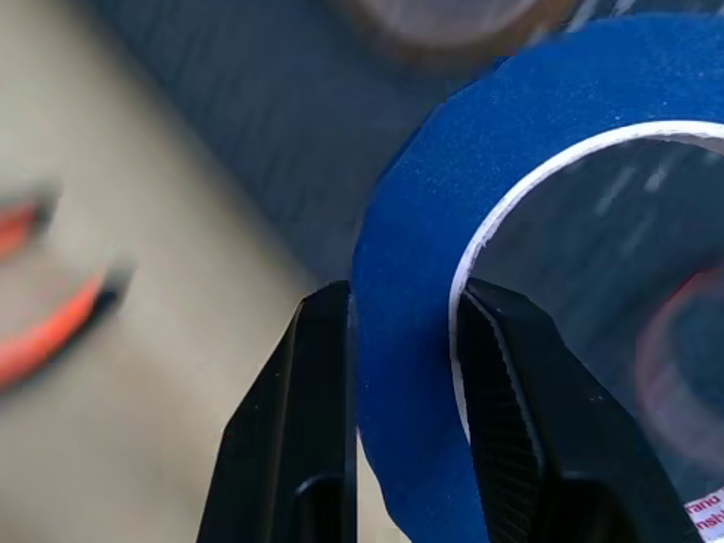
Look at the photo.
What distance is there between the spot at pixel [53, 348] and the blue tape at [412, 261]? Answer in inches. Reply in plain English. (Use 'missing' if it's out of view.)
The segment joining the spot at pixel [53, 348] and the blue tape at [412, 261] has a length of 7.5 inches.
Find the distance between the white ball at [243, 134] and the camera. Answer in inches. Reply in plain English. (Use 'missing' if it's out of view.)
missing
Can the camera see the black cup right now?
Nope.
